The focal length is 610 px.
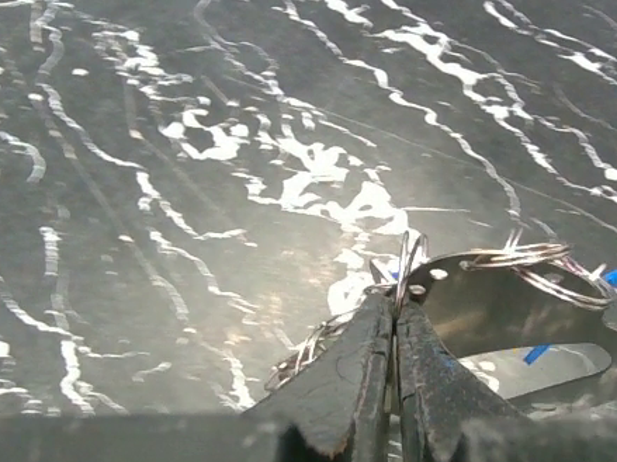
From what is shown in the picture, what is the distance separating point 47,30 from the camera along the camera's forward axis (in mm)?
383

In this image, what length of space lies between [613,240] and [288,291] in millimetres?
153

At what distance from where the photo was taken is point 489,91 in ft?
1.061

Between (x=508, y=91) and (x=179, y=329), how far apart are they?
208mm

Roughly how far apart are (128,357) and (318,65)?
0.185 m

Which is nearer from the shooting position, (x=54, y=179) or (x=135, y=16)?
(x=54, y=179)

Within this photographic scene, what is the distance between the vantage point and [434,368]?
3.71 inches

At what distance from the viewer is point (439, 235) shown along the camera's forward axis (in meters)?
0.280

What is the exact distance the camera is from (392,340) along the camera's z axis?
0.129 metres

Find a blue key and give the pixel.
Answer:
(613, 277)

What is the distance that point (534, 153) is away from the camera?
298 mm

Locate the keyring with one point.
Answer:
[522, 318]

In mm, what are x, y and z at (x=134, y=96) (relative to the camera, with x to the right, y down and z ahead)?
(-92, -73, 347)

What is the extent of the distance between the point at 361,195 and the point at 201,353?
103mm

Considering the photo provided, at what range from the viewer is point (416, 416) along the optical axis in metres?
0.077

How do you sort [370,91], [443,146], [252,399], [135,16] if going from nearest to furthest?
[252,399] → [443,146] → [370,91] → [135,16]

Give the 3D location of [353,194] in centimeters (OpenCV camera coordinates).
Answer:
(2.3, -1.8, 29.8)

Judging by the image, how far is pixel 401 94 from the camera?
0.328m

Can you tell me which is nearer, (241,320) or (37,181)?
(241,320)
